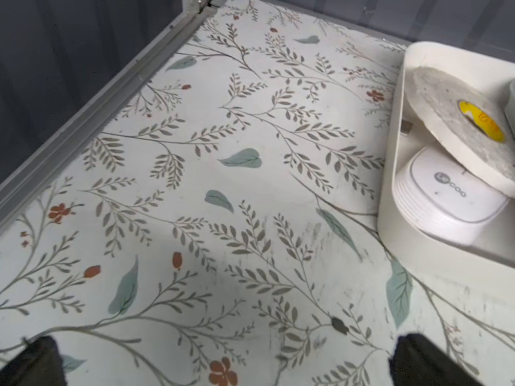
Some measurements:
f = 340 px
gripper-frame vertical shift to the flower sticker at (220,378)	down 8.5 cm
fingers to the flower sticker at (220,378) forward along the approach axis	4.7 cm
